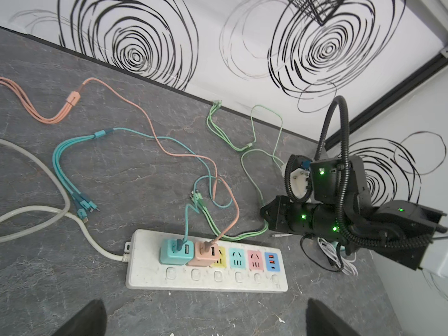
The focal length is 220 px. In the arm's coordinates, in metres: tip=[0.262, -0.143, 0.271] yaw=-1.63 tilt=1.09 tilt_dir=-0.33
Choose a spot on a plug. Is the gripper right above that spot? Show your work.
Plug: at (177, 249)
Going straight down, the gripper lands at: (112, 325)
Error right in the image ≈ 0.054 m
Error up in the image ≈ 0.081 m
Image right, in the arm's axes = (cos(yaw), sin(yaw)) = (cos(-1.63), sin(-1.63)) = (-0.059, -0.998)
Image up, in the arm's axes = (-sin(yaw), cos(yaw)) = (0.998, -0.059)
Move = error right * image right + error up * image up = 0.054 * (-0.059, -0.998) + 0.081 * (0.998, -0.059) = (0.078, -0.059) m
New position = tip + move = (0.262, -0.143) + (0.078, -0.059) = (0.340, -0.202) m
Distance to move = sqrt(0.078^2 + (-0.059)^2) = 0.098 m
Lined up (within 0.02 m)? 0.098 >= 0.02, so no
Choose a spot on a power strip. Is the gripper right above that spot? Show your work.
Power strip: at (248, 269)
Going straight down, the gripper lands at: (112, 325)
Error right in the image ≈ 0.213 m
Error up in the image ≈ 0.083 m
Image right, in the arm's axes = (cos(yaw), sin(yaw)) = (cos(-1.63), sin(-1.63)) = (-0.059, -0.998)
Image up, in the arm's axes = (-sin(yaw), cos(yaw)) = (0.998, -0.059)
Move = error right * image right + error up * image up = 0.213 * (-0.059, -0.998) + 0.083 * (0.998, -0.059) = (0.070, -0.217) m
New position = tip + move = (0.262, -0.143) + (0.070, -0.217) = (0.332, -0.360) m
Distance to move = sqrt(0.070^2 + (-0.217)^2) = 0.228 m
Lined up (within 0.02 m)? 0.228 >= 0.02, so no
